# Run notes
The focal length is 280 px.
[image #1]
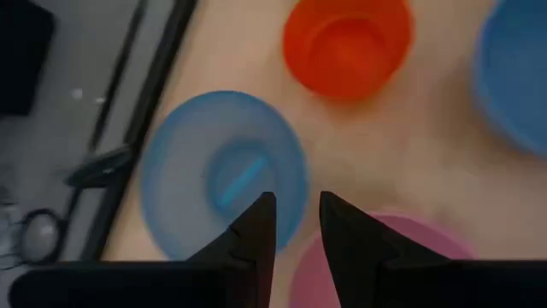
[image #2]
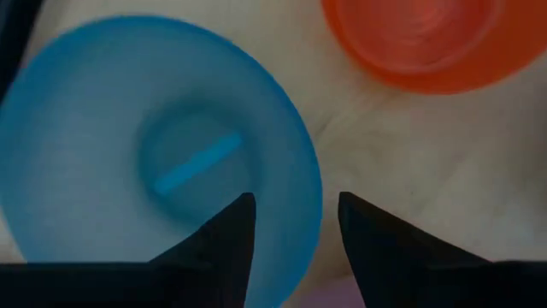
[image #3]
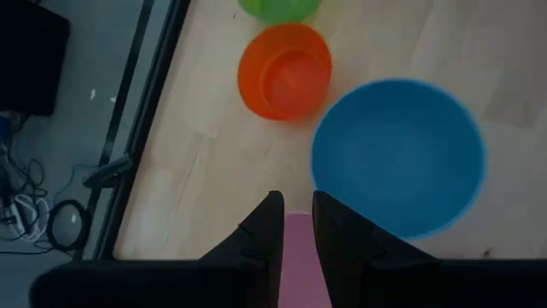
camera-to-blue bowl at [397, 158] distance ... 11.8 inches.
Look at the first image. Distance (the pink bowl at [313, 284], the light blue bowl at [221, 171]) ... 6.4 inches.
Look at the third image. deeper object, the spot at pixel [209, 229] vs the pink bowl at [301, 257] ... The spot at pixel [209, 229].
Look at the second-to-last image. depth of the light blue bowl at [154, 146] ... 7.9 inches.
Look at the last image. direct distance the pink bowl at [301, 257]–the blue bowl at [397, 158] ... 6.2 inches.
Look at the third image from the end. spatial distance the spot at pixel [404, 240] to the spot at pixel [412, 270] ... 0.8 inches.
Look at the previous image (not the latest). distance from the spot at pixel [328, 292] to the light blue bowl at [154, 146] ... 6.7 inches.
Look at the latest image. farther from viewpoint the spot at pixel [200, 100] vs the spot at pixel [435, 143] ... The spot at pixel [200, 100].
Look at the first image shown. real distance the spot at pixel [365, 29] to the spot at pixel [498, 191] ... 7.8 inches.
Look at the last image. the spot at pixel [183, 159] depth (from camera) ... 16.8 inches.
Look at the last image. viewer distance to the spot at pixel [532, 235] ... 10.7 inches.
